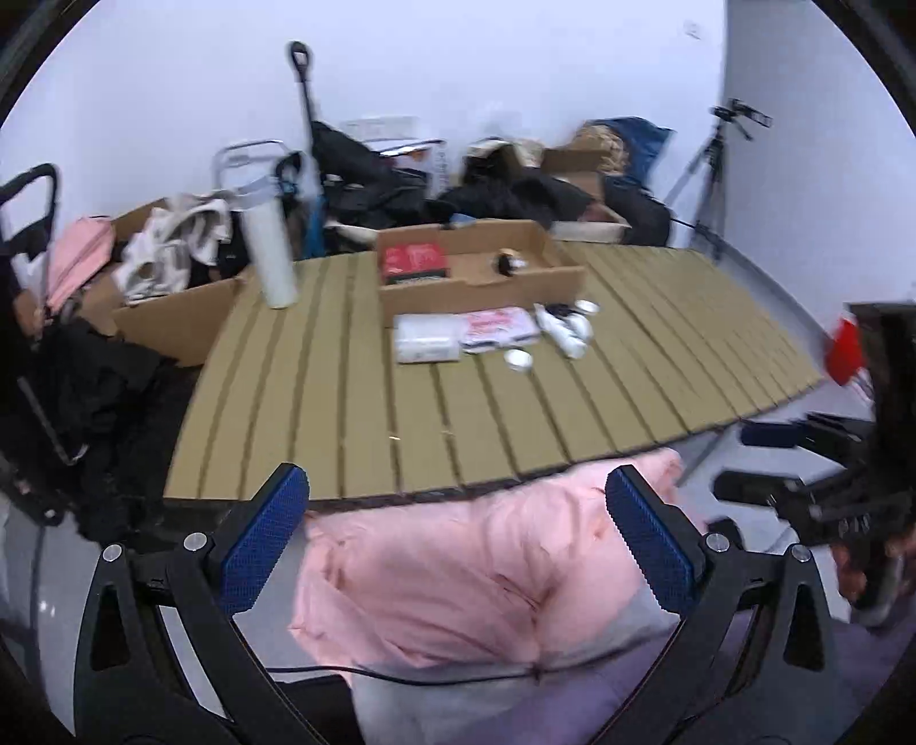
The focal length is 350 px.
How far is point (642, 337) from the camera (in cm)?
50.9
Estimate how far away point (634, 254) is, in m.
0.737
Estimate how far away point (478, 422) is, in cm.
39.1
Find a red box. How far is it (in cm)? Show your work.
Position in the image: (408, 262)
Endpoints: (382, 266), (446, 257)
Span in pixels = √((446 - 382)² + (266 - 257)²) = 65 px
Actual span ≈ 11.0 cm
Depth = focal length × actual span / span in pixels = 350 × 11.0 / 65 = 59.2 cm
